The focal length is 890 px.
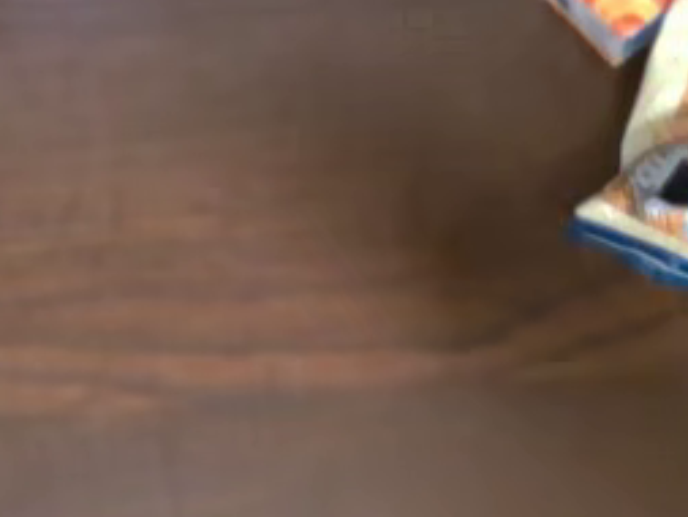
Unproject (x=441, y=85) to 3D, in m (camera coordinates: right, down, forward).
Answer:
(0.046, -0.082, 0.434)

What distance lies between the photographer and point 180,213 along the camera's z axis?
410 millimetres

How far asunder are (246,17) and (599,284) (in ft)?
0.70

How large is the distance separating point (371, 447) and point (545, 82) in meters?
0.19

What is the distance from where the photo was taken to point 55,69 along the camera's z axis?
0.44m

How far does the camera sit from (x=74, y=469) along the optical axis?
0.37m

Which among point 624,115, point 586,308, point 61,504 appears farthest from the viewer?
point 624,115

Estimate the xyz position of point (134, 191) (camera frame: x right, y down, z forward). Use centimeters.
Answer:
(-9.9, -3.1, 41.3)

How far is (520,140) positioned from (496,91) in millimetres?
28

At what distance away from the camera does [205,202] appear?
16.20 inches

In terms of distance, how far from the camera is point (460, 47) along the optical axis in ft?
1.45

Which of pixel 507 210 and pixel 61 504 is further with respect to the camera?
pixel 507 210

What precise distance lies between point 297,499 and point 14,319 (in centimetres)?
15.1

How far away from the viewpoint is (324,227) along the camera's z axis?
408 millimetres

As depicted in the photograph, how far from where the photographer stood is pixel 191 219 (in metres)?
0.41

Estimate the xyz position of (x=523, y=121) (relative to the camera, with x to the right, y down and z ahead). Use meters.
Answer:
(0.084, -0.064, 0.427)

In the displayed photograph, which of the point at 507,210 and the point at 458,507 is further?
the point at 507,210

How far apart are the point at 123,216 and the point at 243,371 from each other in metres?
0.09

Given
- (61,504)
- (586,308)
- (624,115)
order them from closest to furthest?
1. (61,504)
2. (586,308)
3. (624,115)

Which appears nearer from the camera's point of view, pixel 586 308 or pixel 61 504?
pixel 61 504

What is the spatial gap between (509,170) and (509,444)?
0.13 m

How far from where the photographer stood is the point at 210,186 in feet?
1.36

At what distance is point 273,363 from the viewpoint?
0.38 meters
